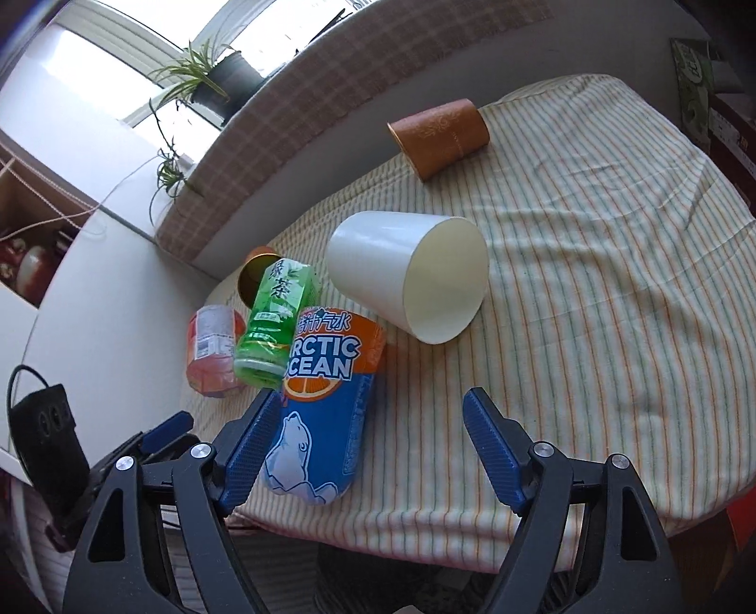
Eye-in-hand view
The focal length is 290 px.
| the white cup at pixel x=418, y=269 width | 6.4 cm |
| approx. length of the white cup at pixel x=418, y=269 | 10.6 cm |
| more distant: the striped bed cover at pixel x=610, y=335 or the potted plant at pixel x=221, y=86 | the potted plant |
